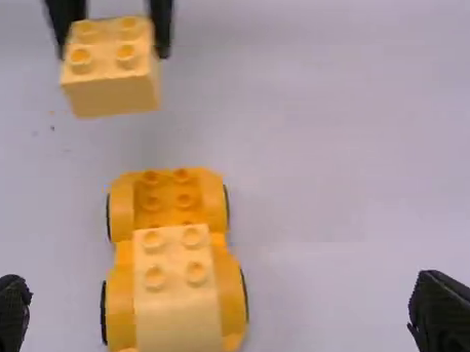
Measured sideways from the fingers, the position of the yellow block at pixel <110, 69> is 40 millimetres left.
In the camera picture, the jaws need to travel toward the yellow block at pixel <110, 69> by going up.
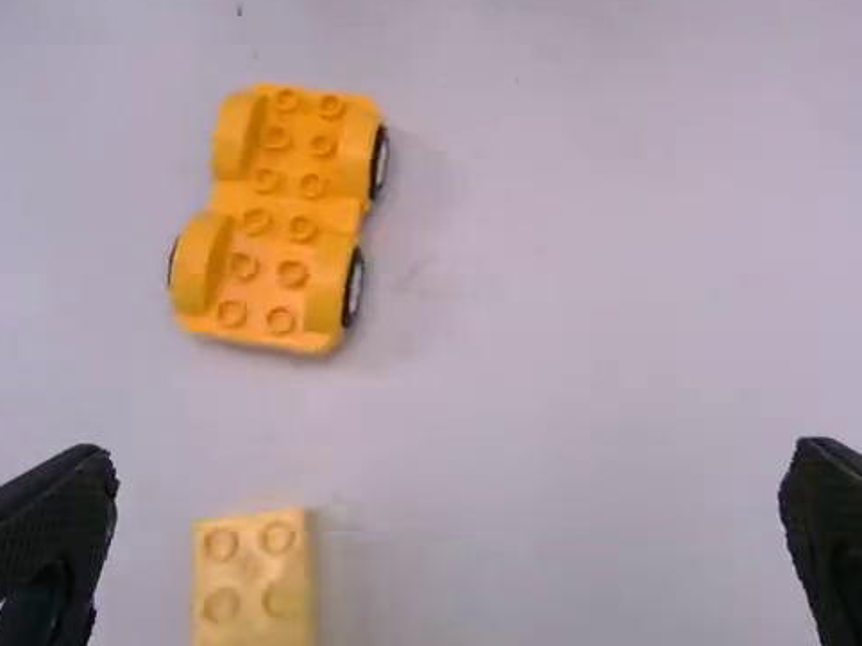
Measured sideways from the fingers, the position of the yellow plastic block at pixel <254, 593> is 55 millimetres left.
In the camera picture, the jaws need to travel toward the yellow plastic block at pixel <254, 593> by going down.
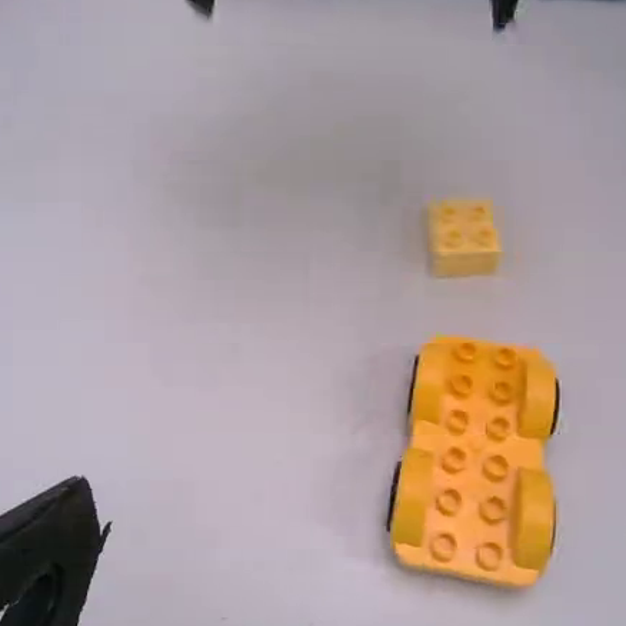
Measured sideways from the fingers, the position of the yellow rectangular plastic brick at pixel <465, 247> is 48 millimetres right.
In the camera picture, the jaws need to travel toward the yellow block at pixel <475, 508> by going down.
